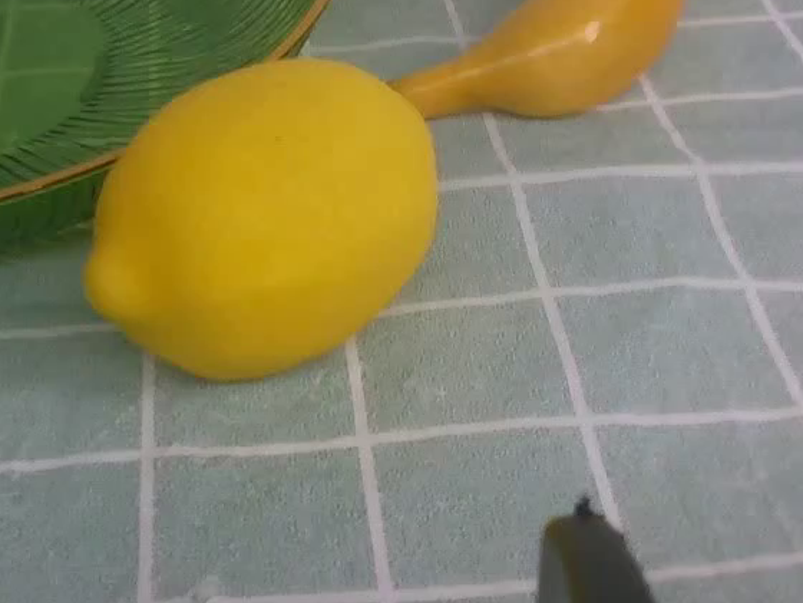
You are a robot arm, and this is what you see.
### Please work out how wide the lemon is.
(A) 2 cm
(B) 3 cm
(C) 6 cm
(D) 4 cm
(C)

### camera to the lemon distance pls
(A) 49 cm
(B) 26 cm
(B)

